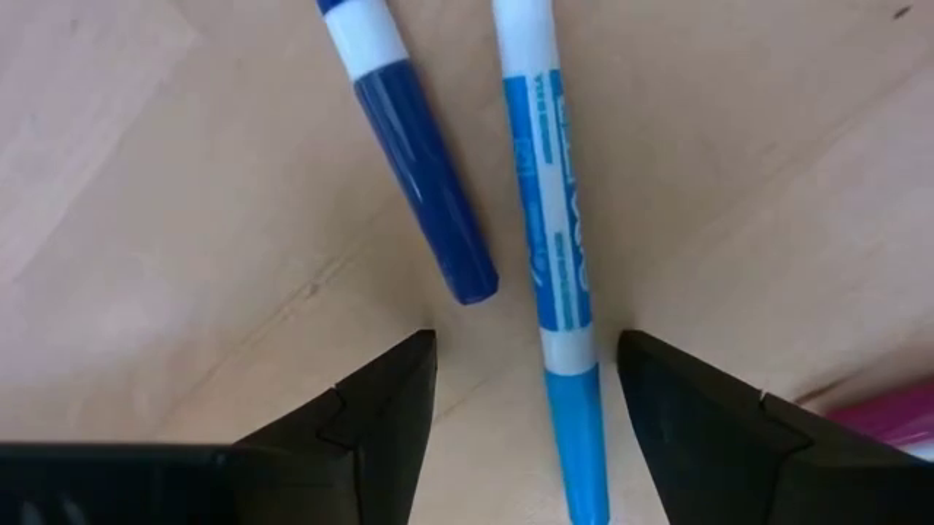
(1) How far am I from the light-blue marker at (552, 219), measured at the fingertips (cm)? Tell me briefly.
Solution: From the end effector fingertips to the light-blue marker at (552, 219) it is 3.6 cm.
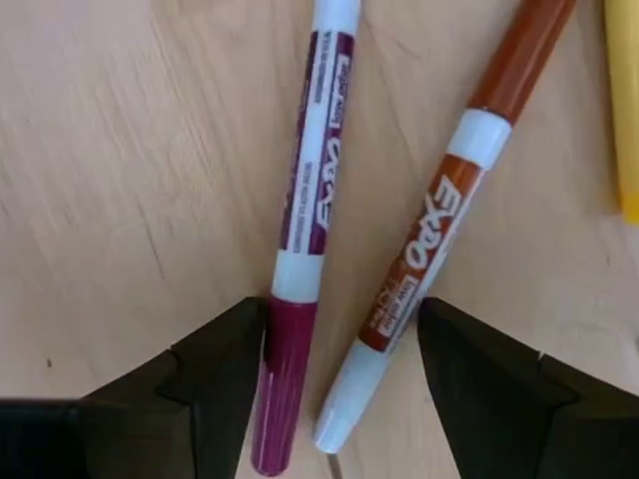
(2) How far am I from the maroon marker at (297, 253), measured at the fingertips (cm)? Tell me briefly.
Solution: From the end effector fingertips to the maroon marker at (297, 253) it is 2.4 cm.
